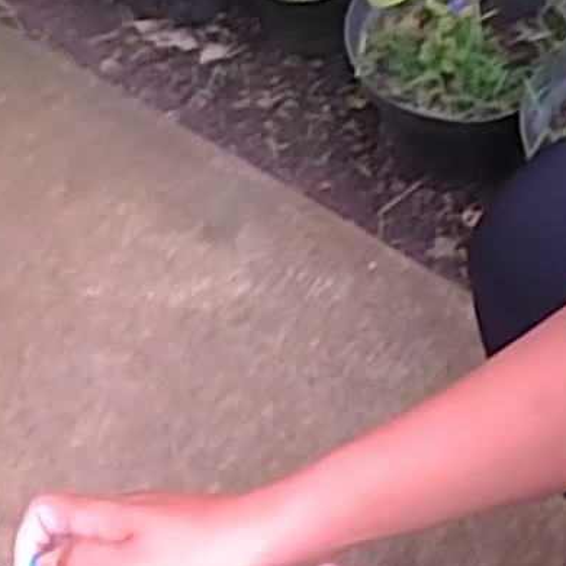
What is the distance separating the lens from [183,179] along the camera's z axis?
105.1 cm

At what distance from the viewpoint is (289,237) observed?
1014 mm

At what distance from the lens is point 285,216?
1032mm

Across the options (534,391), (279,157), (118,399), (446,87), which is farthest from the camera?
(279,157)

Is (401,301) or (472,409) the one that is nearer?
(472,409)

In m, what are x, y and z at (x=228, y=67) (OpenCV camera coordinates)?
(-0.060, -0.238, 1.212)

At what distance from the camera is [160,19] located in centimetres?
124.8

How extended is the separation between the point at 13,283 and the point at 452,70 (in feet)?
1.473

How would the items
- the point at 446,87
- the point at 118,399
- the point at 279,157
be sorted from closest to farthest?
the point at 118,399 → the point at 446,87 → the point at 279,157

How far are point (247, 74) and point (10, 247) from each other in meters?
0.355

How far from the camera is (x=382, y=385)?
91.3 cm

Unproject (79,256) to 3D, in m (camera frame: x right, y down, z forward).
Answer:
(-0.184, -0.024, 0.990)

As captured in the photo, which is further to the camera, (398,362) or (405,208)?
(405,208)

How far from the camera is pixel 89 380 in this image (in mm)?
935

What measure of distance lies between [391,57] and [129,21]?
348 mm

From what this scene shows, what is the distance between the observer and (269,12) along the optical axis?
1218 mm

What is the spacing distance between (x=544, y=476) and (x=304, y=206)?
58.0cm

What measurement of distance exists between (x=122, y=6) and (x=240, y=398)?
0.554 meters

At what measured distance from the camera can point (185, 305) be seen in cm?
96.8

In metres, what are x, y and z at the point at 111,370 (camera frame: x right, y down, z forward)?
(-0.148, 0.076, 0.937)

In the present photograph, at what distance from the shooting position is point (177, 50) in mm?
1229

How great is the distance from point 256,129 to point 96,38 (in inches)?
8.71

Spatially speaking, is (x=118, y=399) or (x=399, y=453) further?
(x=118, y=399)
